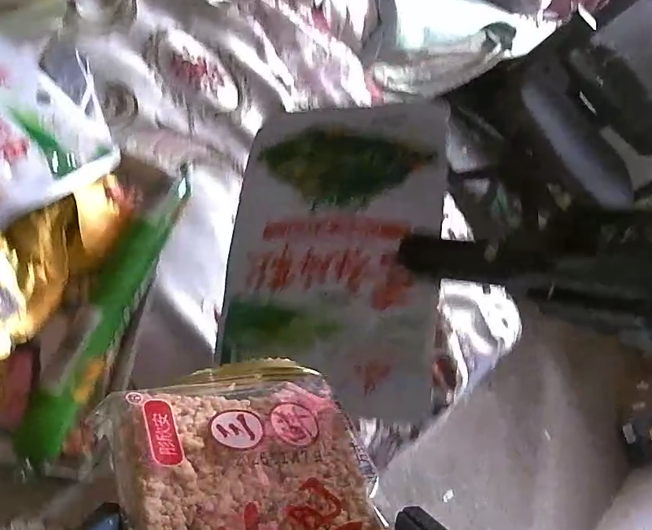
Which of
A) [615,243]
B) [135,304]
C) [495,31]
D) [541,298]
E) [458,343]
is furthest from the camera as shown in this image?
[495,31]

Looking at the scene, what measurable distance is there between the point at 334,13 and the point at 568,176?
29.21 inches

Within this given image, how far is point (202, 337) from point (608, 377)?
75.41 inches

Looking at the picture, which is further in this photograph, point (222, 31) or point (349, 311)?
point (222, 31)

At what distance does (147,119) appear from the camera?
0.309 meters

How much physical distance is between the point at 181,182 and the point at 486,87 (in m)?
1.697

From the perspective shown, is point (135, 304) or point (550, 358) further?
point (550, 358)

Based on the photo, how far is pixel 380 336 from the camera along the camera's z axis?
22.2 centimetres

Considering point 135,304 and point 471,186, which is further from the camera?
point 471,186

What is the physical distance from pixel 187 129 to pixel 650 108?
1729mm

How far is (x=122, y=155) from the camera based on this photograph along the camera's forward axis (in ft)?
0.927

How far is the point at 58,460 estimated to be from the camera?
19.8cm

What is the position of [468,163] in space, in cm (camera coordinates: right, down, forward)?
(47.1, -34.4, 189.5)

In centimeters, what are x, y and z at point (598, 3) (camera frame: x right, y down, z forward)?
(106.5, -105.9, 196.0)

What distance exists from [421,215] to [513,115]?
4.689 feet

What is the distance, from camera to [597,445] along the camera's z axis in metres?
1.634

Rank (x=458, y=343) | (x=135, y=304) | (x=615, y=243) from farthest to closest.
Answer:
1. (x=458, y=343)
2. (x=135, y=304)
3. (x=615, y=243)

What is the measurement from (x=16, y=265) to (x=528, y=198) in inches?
70.02

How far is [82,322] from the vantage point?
22.3 centimetres

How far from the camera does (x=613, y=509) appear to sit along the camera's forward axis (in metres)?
1.508

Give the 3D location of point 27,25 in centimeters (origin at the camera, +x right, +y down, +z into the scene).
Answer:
(-16.2, -14.5, 28.5)

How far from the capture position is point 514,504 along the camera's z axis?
1319mm

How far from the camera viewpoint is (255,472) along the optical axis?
138 millimetres
